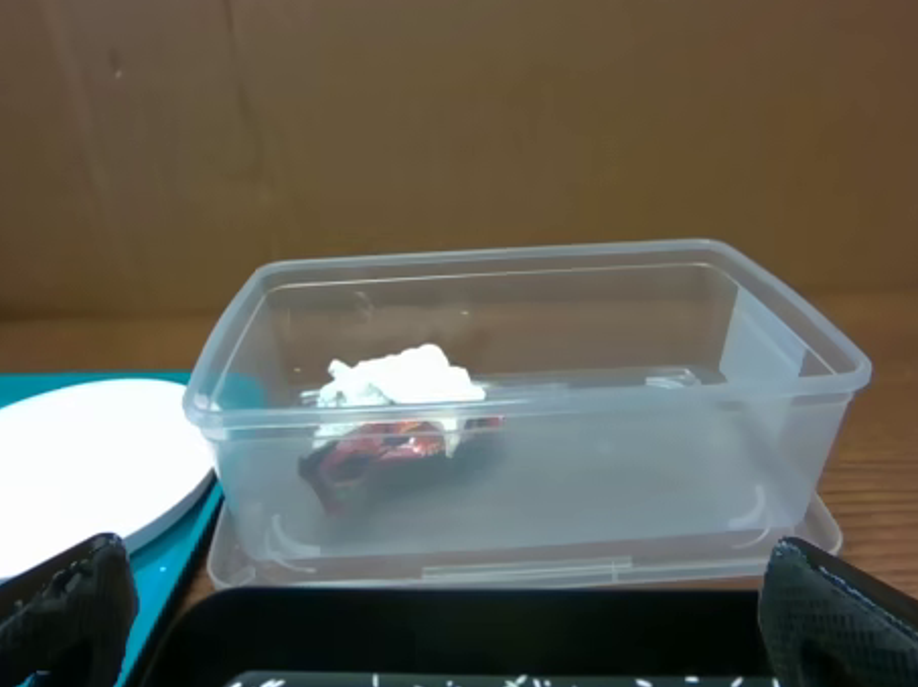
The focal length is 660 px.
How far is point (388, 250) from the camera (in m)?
0.611
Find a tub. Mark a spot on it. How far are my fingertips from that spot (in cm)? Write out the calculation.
Where the fingertips would meet: pixel (442, 570), depth ~ 9.5 cm
Tub: pixel (775, 434), depth ~ 29.8 cm
Ahead = object depth - fingertip depth = 29.8 - 9.5 = 20.3 cm
Right of the fingertips ~ 15.1 cm
Down from the fingertips ~ 1.3 cm
Distance = sqrt(ahead**2 + right**2 + down**2) = sqrt(20.3**2 + 15.1**2 + 1.3**2) = 25.3 cm
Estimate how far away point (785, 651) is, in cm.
8.8
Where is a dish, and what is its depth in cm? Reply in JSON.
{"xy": [25, 483], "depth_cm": 39.5}
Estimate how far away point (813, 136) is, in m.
0.560
